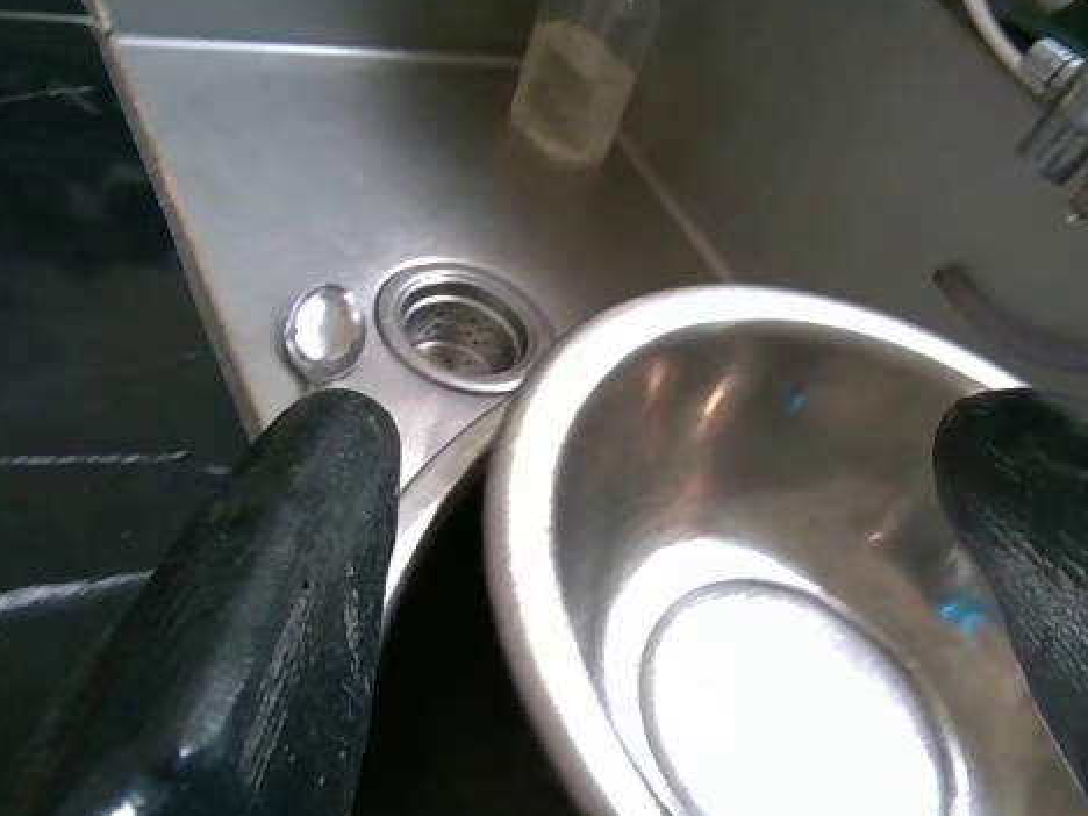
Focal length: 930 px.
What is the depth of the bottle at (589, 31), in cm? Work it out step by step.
Actual size: about 7.3 cm
Endpoints: (539, 16), (646, 48)
Apparent size = sqrt((646 - 539)^2 + (48 - 16)^2) = 112 px
Distance = focal length * actual size / apparent size = 930 * 7.3 / 112 = 60.6 cm
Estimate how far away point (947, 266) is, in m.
0.517
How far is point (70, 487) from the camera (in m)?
0.146
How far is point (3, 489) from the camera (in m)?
0.142
